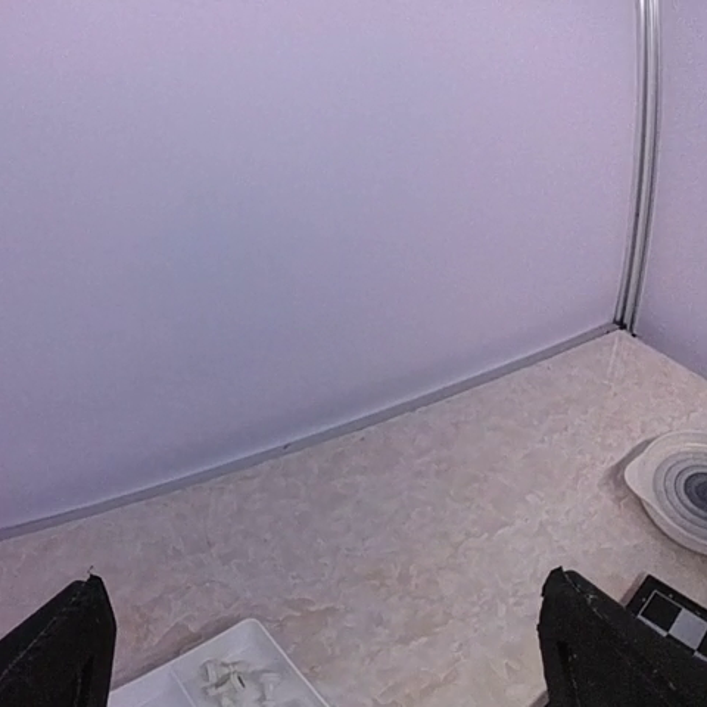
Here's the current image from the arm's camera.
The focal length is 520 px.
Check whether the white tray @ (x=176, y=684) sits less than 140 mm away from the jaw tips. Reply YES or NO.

NO

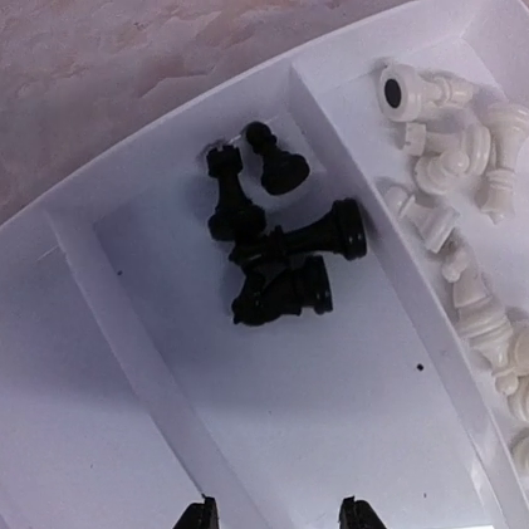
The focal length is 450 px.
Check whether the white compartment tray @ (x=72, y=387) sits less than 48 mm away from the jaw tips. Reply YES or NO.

NO

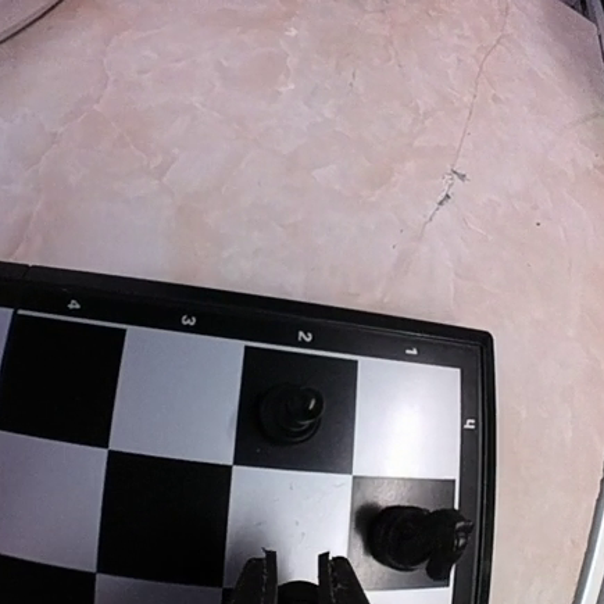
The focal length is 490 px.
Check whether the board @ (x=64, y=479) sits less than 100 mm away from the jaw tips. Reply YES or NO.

YES

